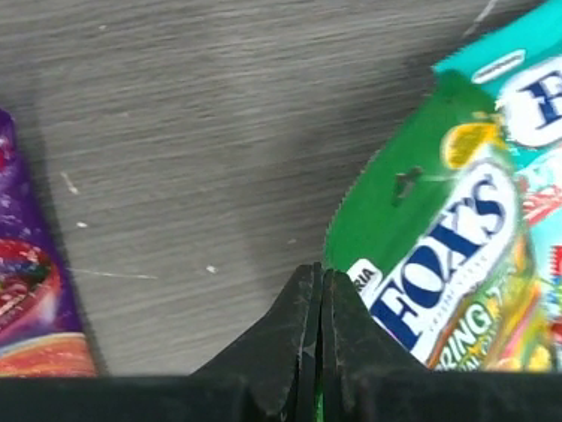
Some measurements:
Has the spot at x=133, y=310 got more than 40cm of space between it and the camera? No
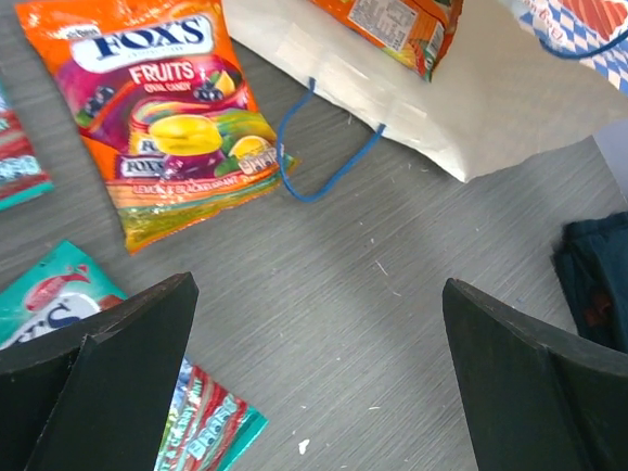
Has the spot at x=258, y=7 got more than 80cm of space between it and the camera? No
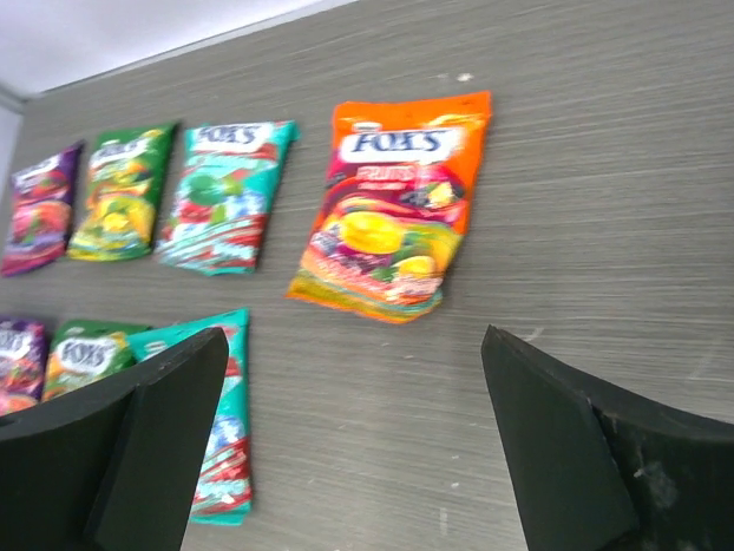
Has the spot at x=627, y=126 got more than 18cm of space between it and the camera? Yes
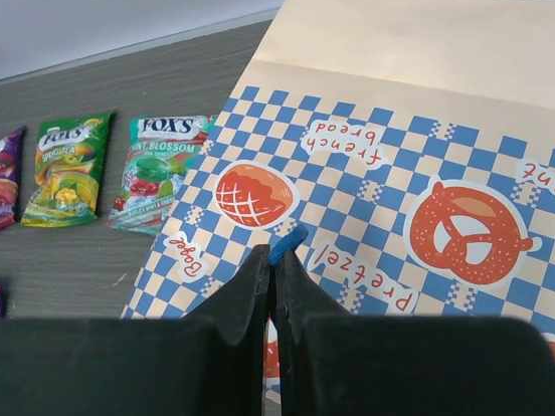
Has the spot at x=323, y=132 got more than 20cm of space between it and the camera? Yes
